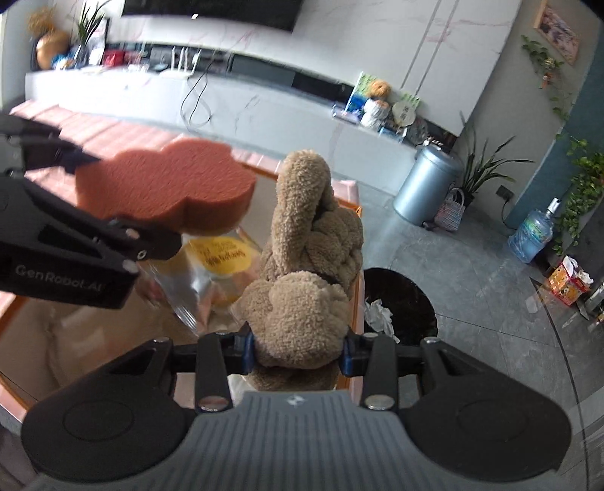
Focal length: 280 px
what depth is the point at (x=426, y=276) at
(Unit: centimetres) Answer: 116.1
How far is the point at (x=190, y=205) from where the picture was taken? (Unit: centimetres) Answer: 16.7
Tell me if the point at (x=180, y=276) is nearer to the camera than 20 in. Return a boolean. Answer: true
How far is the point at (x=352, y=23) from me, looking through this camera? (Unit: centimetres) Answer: 116.9
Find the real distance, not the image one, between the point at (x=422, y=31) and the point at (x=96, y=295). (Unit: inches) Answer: 72.0
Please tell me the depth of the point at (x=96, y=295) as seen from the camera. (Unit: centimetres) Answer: 9.8
